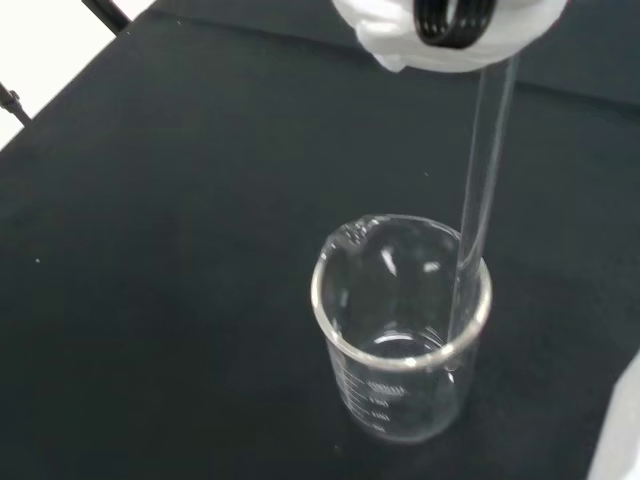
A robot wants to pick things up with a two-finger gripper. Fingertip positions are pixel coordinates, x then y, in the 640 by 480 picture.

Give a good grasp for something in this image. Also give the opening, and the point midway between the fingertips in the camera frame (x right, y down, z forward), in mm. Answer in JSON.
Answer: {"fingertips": [[295, 318], [510, 314]], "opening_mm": 89, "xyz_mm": [32, 32, 255]}

